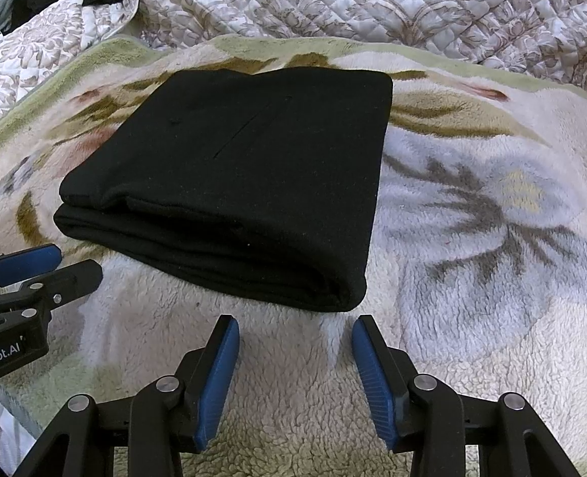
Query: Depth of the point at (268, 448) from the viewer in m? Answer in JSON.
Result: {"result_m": 0.094}
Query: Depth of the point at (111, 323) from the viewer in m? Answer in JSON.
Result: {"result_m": 0.133}
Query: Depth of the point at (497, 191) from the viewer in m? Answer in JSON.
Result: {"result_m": 0.166}
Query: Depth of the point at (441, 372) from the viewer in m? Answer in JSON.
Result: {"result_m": 0.104}
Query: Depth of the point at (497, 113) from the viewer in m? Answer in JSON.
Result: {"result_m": 0.203}
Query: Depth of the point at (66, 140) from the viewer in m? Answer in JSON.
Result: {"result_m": 0.241}
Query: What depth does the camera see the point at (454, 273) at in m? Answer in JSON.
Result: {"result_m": 0.134}
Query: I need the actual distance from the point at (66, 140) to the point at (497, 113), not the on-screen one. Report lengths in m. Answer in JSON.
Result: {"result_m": 0.399}
